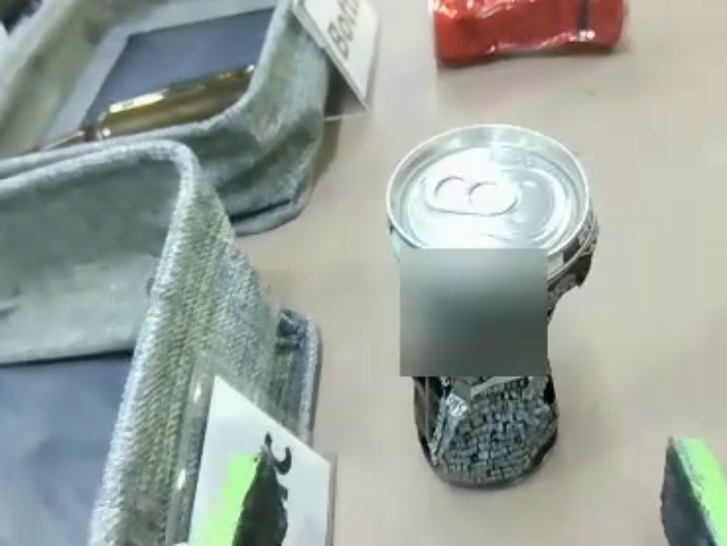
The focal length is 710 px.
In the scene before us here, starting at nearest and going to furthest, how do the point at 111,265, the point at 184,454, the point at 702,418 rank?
the point at 184,454 → the point at 702,418 → the point at 111,265

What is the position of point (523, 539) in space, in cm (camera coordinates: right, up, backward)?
(5.7, -9.8, -24.6)

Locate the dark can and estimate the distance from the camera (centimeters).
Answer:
[489, 310], 18.2 centimeters

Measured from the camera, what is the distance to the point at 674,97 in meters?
0.393

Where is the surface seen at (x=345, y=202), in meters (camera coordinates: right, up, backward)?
(-0.010, 0.038, -0.388)

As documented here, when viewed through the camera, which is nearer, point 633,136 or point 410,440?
point 410,440

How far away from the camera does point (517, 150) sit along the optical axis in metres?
0.192

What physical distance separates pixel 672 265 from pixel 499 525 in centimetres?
14.9

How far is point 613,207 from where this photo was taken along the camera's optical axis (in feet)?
1.130

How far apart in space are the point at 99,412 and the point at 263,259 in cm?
11.6

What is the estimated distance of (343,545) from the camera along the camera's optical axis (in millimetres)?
260

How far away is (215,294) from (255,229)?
14.8 centimetres

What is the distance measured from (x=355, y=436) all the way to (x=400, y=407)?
0.023 metres

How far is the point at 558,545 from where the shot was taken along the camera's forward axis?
24.1 centimetres

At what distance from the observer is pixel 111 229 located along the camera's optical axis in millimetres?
309

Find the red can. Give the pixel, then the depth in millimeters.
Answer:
(528, 10), 422 millimeters

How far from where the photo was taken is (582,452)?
26.4 cm

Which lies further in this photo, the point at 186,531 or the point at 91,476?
the point at 91,476

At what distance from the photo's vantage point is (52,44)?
1.619ft
